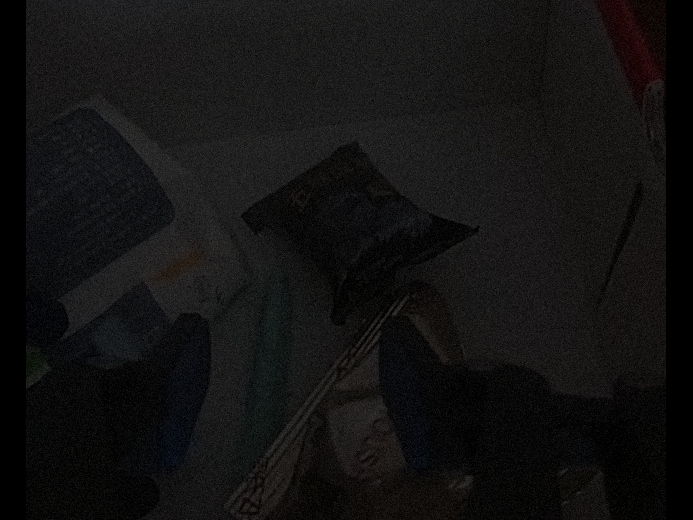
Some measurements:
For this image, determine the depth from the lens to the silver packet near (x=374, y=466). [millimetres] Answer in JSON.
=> {"result_mm": 191}
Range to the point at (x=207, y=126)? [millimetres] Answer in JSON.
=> {"result_mm": 304}
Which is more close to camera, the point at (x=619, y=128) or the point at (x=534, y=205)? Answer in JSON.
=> {"result": "point at (x=619, y=128)"}
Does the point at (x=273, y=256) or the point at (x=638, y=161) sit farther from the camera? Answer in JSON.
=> {"result": "point at (x=273, y=256)"}
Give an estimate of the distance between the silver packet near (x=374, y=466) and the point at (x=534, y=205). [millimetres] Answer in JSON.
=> {"result_mm": 134}
